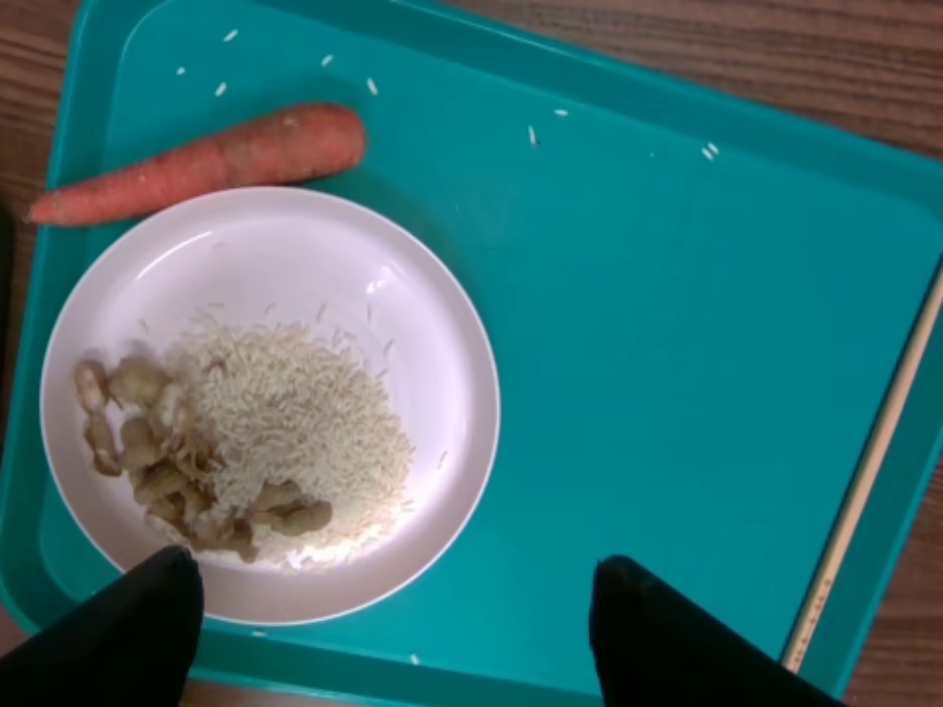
(1) If this photo were printed mirror-reversed across a two-page spread, which page would the carrot be on, left or right?
Solution: Right.
(2) Would the carrot be in the half of this photo touching the neighbouring image if the neighbour went on the right?
Solution: No.
